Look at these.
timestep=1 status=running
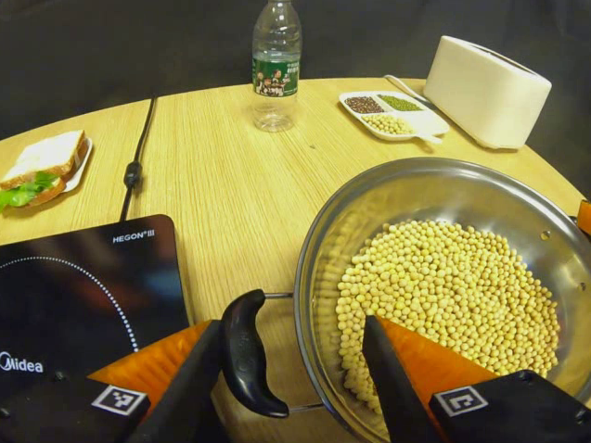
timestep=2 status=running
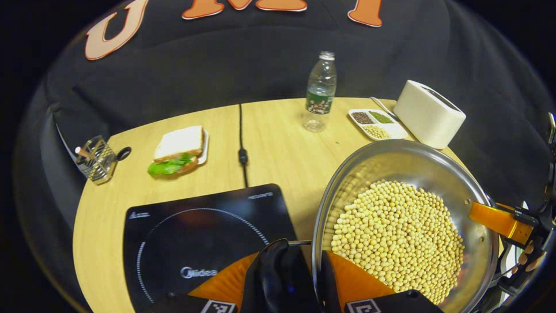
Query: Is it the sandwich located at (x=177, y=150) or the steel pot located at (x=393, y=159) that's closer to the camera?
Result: steel pot
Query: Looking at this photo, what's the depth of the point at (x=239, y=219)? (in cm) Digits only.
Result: 23.6
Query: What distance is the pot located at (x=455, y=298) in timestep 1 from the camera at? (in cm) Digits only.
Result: 21.3
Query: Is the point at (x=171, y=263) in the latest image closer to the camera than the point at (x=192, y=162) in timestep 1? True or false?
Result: True.
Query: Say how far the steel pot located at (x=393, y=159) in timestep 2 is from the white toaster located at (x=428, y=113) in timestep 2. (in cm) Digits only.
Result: 34.6
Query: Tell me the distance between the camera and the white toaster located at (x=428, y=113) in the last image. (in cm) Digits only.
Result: 37.0
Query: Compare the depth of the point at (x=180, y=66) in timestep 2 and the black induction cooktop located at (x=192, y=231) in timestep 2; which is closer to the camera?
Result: black induction cooktop located at (x=192, y=231) in timestep 2
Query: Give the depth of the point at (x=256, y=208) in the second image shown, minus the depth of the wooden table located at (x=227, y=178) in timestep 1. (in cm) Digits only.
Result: -7.2
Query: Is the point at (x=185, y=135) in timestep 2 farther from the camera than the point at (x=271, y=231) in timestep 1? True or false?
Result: True.
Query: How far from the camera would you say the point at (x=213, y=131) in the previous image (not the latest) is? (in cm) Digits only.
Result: 39.1
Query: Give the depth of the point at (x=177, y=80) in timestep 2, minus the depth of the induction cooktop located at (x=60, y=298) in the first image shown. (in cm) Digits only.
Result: 34.9
